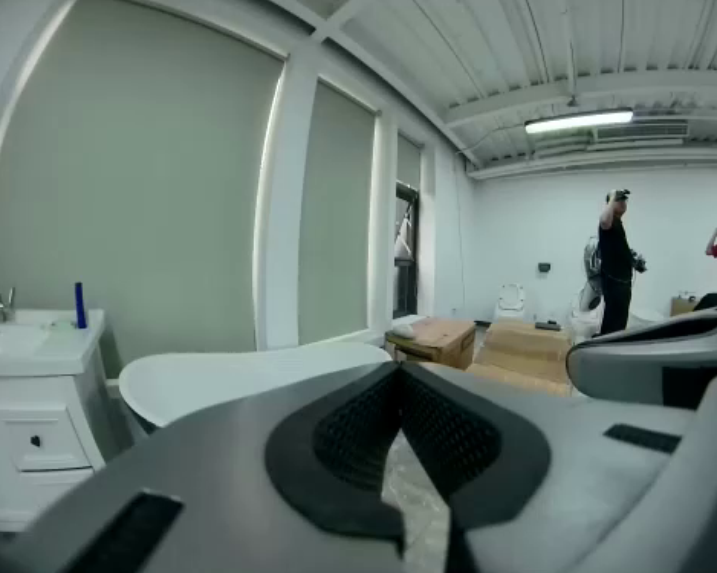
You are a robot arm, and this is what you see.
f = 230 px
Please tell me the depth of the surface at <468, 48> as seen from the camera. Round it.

~1.2 meters

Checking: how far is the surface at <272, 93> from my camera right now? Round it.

~1.3 meters

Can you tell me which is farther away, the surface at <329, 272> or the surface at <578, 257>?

The surface at <578, 257>

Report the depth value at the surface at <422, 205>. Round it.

~2.6 meters

